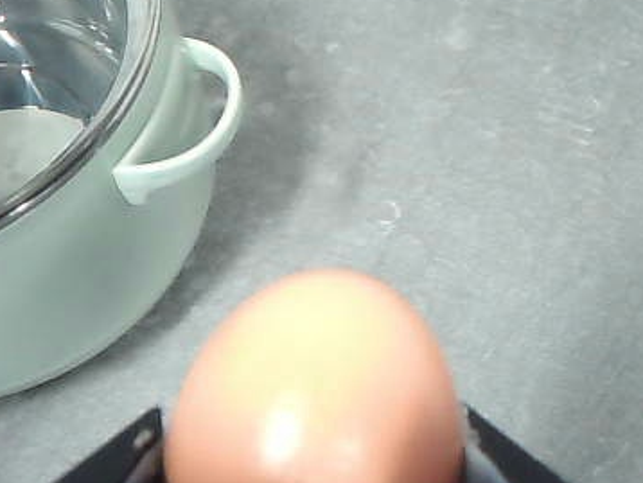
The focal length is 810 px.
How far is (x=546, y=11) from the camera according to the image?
20.04 inches

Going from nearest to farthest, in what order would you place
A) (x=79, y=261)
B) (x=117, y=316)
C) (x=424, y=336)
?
(x=424, y=336), (x=79, y=261), (x=117, y=316)

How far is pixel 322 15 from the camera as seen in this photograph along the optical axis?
1.703 feet

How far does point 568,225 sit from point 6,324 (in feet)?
0.923

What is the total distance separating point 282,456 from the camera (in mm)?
93

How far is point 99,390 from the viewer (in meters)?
0.398

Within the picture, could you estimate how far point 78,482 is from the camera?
9.9 centimetres

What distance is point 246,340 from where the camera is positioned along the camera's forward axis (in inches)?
4.19

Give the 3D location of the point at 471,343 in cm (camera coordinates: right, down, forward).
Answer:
(7.4, 5.1, 39.9)

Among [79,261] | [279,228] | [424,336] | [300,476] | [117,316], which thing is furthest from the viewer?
[279,228]

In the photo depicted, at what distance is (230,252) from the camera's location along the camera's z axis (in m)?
0.434

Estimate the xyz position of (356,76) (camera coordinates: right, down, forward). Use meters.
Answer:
(0.021, -0.099, 0.492)

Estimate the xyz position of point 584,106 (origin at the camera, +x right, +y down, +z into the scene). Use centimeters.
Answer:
(15.0, -7.7, 46.9)

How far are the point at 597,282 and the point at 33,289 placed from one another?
270mm

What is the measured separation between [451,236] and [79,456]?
0.716ft

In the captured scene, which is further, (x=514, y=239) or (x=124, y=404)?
(x=514, y=239)

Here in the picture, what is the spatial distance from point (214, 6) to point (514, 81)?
0.197m

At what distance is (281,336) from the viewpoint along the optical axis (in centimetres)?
10.5

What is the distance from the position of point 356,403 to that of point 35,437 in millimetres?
332

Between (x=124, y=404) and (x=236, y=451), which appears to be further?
(x=124, y=404)

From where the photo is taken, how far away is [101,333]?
370 mm

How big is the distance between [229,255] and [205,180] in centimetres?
5.2
